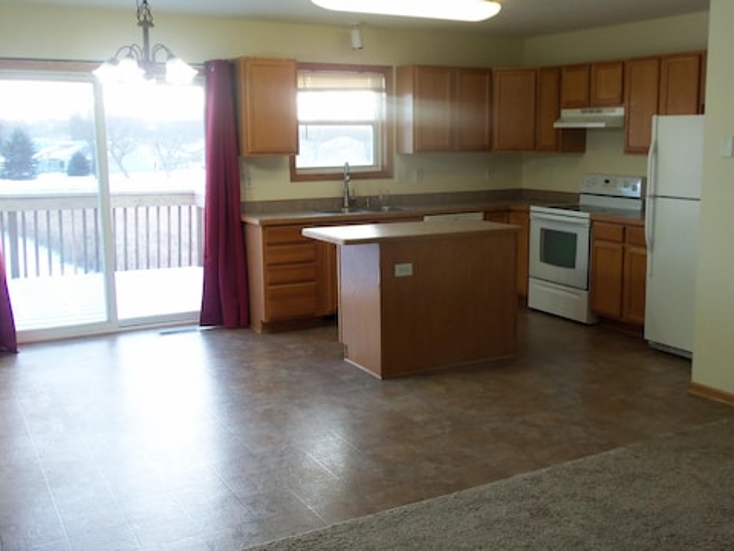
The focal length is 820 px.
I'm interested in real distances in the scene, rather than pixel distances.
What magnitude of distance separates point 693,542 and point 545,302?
4079 millimetres

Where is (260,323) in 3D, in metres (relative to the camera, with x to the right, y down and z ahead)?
(-0.84, 0.38, 6.61)

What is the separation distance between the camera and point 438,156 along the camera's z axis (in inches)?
307

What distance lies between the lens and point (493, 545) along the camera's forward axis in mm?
3016

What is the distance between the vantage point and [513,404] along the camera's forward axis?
15.3 ft

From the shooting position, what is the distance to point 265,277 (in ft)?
21.3

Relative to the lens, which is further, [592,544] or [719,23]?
[719,23]

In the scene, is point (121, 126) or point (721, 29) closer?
point (721, 29)

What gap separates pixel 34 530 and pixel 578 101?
543cm

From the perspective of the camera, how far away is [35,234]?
21.4ft

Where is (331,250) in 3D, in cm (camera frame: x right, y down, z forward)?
(-29, -20, 670)

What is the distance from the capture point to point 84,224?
6590mm

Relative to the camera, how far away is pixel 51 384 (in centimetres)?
525

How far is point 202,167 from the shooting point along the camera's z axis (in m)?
6.95

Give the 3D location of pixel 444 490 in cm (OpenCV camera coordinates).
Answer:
(33, 93, 355)

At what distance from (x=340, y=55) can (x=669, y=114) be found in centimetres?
280

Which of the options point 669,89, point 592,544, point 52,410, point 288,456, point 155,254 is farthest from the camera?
point 155,254

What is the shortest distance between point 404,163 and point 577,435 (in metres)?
4.01

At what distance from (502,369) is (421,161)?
290cm

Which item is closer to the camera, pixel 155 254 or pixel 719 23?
pixel 719 23

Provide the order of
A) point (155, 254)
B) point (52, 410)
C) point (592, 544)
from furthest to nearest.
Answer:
1. point (155, 254)
2. point (52, 410)
3. point (592, 544)

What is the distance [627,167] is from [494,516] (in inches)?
175

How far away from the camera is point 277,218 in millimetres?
6481
